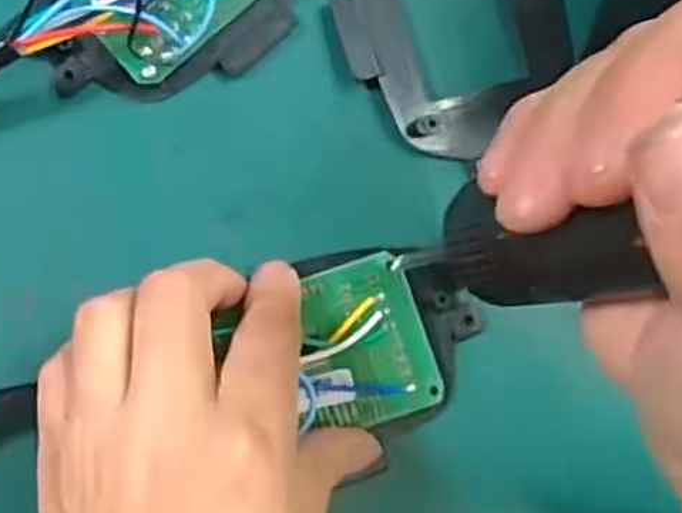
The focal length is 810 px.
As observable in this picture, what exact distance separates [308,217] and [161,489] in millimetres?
106

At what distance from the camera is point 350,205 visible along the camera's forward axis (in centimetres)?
26.4

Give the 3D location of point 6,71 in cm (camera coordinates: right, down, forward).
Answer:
(-10.6, -5.9, 24.0)

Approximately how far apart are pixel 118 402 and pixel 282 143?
10.4 centimetres

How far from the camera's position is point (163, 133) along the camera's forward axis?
0.25 metres

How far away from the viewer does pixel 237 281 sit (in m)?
0.24

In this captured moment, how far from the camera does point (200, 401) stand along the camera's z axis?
0.636 feet

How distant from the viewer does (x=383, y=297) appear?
0.850 ft

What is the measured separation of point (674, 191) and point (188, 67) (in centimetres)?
16.4

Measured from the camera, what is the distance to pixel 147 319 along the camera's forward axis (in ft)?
0.68

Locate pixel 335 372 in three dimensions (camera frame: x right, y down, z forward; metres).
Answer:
(-0.003, 0.036, 0.256)

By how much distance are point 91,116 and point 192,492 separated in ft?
0.42

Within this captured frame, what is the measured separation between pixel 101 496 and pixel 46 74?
0.436 ft

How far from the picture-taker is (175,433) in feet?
0.62

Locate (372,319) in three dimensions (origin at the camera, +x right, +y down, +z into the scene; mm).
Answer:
(8, 19, 257)

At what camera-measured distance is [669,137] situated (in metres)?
0.13

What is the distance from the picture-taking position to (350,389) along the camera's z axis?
25.7 cm

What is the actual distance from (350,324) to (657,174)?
138 mm
